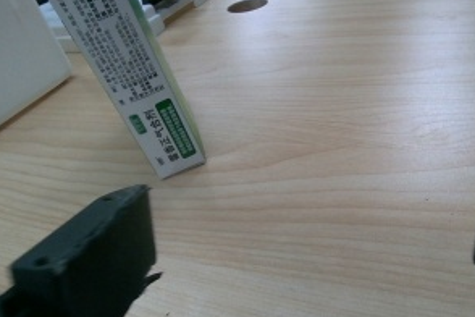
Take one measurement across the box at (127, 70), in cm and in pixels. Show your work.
Real size ~ 3.0 cm
Edge pixels: (103, 86), (160, 51)
Size in pixels = sqrt((160 - 103)**2 + (86 - 51)**2) = 67 px
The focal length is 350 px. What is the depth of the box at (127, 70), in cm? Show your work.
Distance from the camera = focal length * real size / size in pixels = 350 * 3.0 / 67 = 15.7 cm
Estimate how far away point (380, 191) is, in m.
0.165
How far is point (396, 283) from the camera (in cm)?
13.0
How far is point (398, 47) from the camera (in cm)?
27.3
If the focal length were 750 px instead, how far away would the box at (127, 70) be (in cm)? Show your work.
Distance from the camera = focal length * real size / size in pixels = 750 * 3.0 / 67 = 33.6 cm
